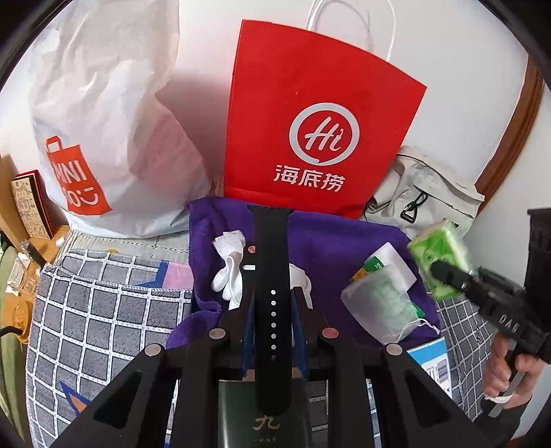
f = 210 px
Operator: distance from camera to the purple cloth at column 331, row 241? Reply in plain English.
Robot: About 32.3 cm.
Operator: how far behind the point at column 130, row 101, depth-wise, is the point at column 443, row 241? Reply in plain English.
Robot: I'd say 3.8 cm.
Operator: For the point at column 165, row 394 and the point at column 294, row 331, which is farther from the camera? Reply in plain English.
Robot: It's the point at column 294, row 331.
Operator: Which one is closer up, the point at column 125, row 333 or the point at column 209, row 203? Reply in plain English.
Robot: The nearer one is the point at column 125, row 333.
